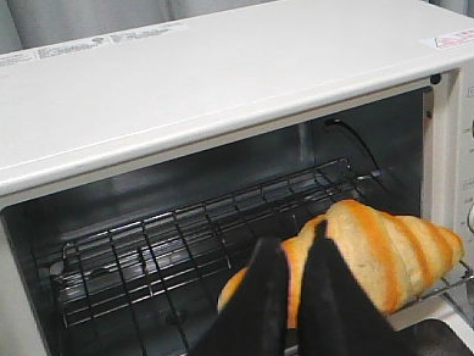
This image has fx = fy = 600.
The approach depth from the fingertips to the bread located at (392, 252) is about 19.2 cm.
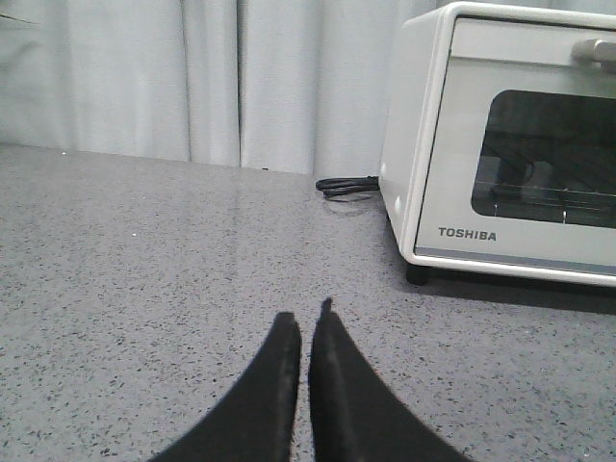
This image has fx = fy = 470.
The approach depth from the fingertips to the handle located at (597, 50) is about 20.0 cm.
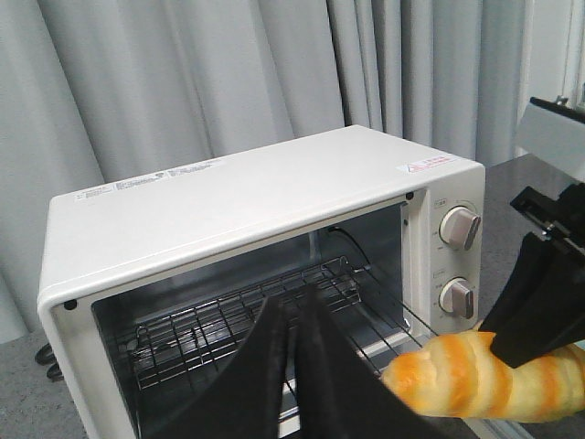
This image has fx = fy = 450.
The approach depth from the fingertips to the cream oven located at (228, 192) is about 27.4 cm.
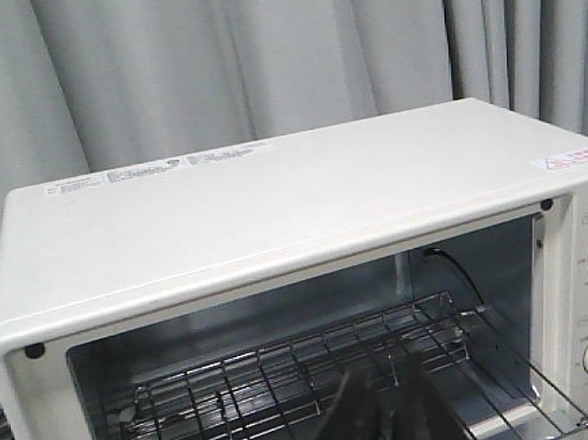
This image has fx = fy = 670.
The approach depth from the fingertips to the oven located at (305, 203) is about 25.3 cm.
